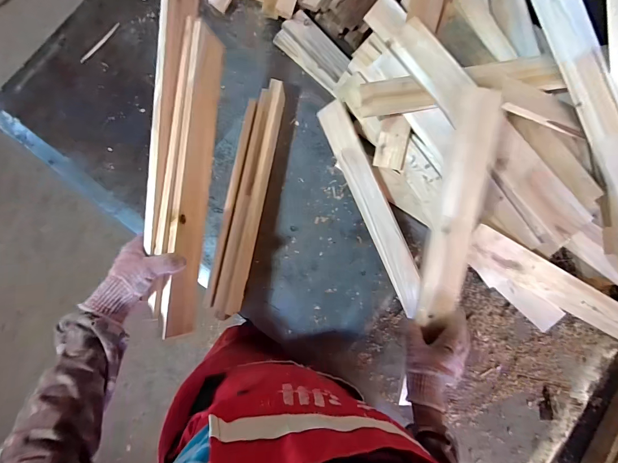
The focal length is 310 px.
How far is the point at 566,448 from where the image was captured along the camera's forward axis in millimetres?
669

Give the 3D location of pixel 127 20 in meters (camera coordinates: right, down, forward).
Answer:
(-0.437, -0.510, 0.757)

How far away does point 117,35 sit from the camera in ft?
2.469

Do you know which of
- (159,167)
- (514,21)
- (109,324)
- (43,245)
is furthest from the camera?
(43,245)

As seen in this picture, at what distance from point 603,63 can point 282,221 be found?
0.647 metres

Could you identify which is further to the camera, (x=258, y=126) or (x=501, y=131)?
(x=258, y=126)

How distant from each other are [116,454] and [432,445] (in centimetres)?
135.0

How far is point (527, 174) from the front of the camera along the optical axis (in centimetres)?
57.3

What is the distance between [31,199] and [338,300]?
1.500 metres

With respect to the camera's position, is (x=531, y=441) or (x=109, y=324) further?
(x=531, y=441)

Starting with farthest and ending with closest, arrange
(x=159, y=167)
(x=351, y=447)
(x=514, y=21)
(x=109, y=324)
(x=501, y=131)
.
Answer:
1. (x=514, y=21)
2. (x=501, y=131)
3. (x=159, y=167)
4. (x=109, y=324)
5. (x=351, y=447)

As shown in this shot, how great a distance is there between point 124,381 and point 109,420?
14.7cm

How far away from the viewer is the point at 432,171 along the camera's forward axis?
64.4cm

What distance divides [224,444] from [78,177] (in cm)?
71.2

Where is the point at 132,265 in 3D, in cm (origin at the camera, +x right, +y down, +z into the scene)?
(-24.6, 4.7, 43.6)

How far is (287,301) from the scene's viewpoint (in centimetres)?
69.8

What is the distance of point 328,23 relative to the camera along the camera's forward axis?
2.460 feet

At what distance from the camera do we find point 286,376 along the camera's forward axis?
450mm

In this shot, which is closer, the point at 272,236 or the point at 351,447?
the point at 351,447

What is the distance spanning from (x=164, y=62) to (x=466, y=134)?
476 mm

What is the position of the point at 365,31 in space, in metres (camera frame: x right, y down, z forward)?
(0.122, -0.429, 0.672)

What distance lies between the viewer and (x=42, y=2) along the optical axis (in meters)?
1.363

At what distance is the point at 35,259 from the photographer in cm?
141.3
